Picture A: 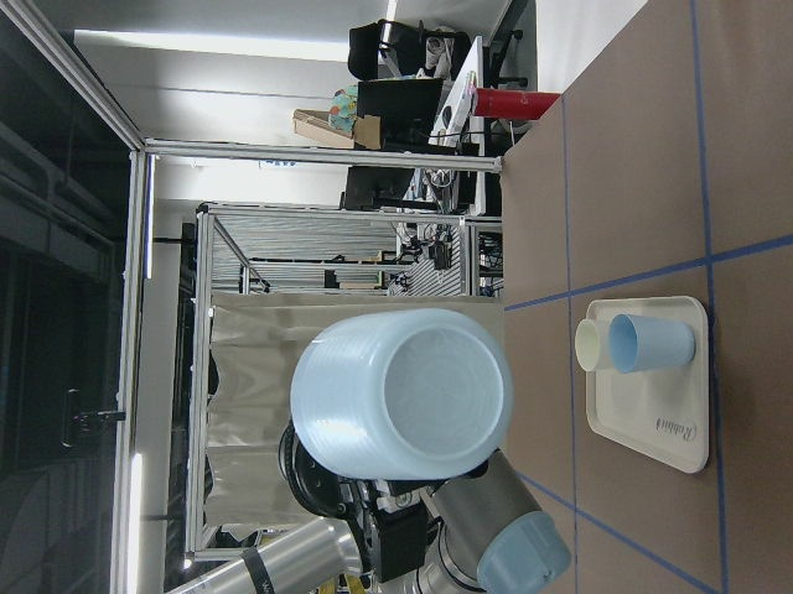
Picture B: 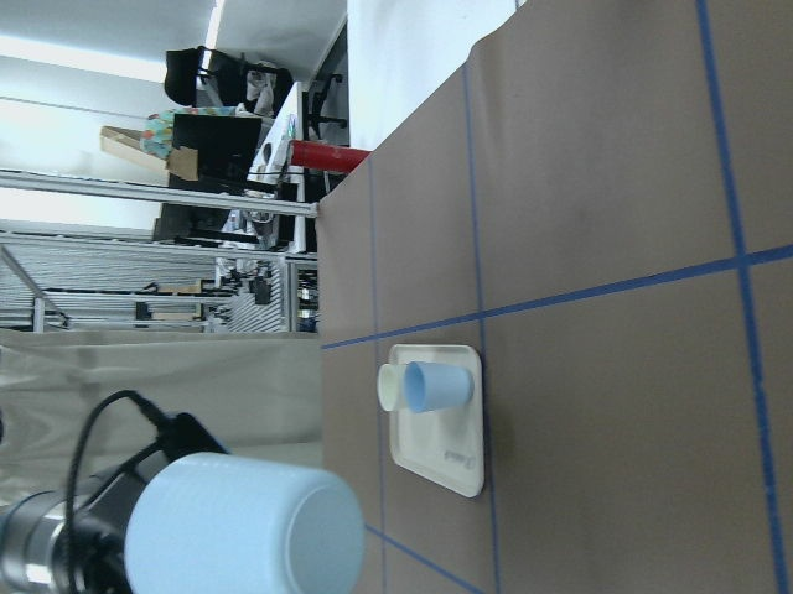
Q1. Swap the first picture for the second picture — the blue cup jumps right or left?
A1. left

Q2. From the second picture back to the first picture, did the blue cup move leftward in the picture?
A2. no

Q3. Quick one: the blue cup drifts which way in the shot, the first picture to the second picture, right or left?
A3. left

